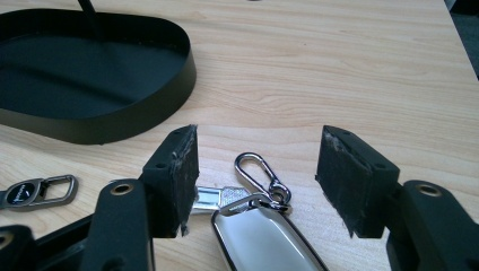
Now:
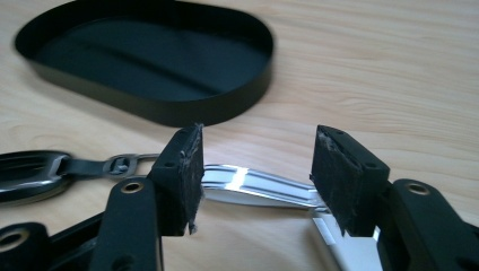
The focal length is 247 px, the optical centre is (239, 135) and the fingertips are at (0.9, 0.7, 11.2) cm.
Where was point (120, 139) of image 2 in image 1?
[29, 164]
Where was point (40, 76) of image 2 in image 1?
out of view
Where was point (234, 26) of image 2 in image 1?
[157, 33]
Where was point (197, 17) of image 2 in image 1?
[119, 27]
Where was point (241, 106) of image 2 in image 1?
[162, 114]
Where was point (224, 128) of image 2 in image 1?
[142, 139]
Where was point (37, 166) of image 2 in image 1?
out of view
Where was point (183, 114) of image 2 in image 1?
[100, 129]
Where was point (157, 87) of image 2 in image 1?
[75, 104]
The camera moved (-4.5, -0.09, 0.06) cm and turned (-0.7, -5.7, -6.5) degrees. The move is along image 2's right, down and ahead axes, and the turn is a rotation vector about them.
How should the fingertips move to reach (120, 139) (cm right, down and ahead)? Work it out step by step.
Match in image 1: (29, 164)
Lens distortion: small
Without the rotation = (29, 164) rotated by (0.7, 5.7, 6.5) degrees = (67, 138)
Parallax in x = 67 - 120 = -53 px
Pixels from centre = 67 - 239 = -172 px
Depth = (focal length * move right - pixels from centre * move ahead) / parallax = (247 * (-4.5) - (-172) * 0.06) / (-53) = (-1111.5 - (-10.32)) / (-53) = -1101.18 / (-53) = 20.8 cm
Right of the camera = (x - centre x) * depth / focal length = (120 - 239) * 20.8 / 247 = -10.0 cm
Down from the camera = (y - centre y) * depth / focal length = (139 - 135) * 20.8 / 247 = 0.3 cm
Offset = (right, down, depth) - fingertips = (-10.0, 0.3, 20.8) - (0.9, 0.7, 11.2) = (-10.9, -0.4, 9.6) cm
Between the fingers? no
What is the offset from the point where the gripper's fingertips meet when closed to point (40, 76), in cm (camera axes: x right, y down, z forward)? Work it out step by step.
Match in image 1: out of view, so can't triangulate
Depth ~ 25.1 cm
Right of the camera ~ -20.5 cm
Down from the camera ~ -6.1 cm
Offset = (right, down, depth) - fingertips = (-20.5, -6.1, 25.1) - (0.9, 0.7, 11.2) = (-21.4, -6.8, 13.9) cm
Between the fingers? no
